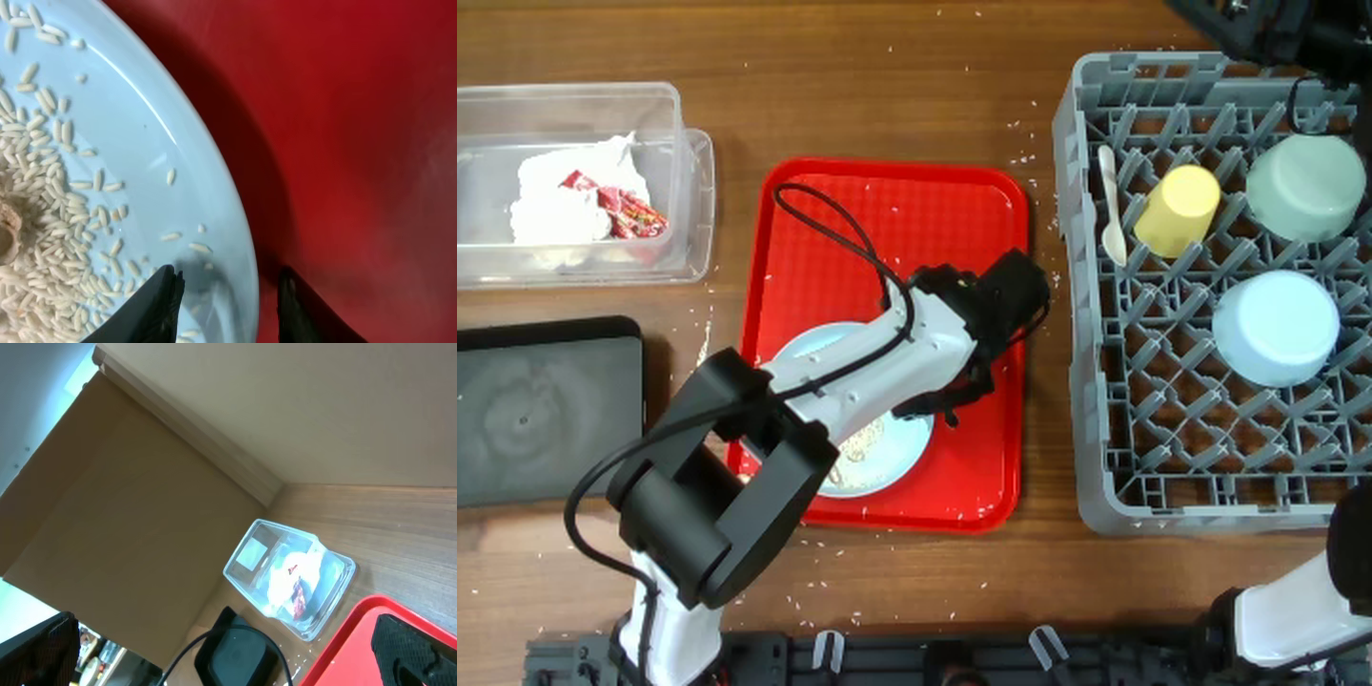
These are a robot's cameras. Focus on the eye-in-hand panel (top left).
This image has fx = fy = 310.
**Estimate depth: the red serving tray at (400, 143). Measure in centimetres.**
8

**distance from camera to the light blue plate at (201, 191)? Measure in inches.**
3

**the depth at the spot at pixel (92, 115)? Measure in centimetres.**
9

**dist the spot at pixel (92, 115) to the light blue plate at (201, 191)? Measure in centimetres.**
4

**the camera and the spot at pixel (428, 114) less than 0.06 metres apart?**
No

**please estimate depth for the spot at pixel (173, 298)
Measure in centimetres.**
9

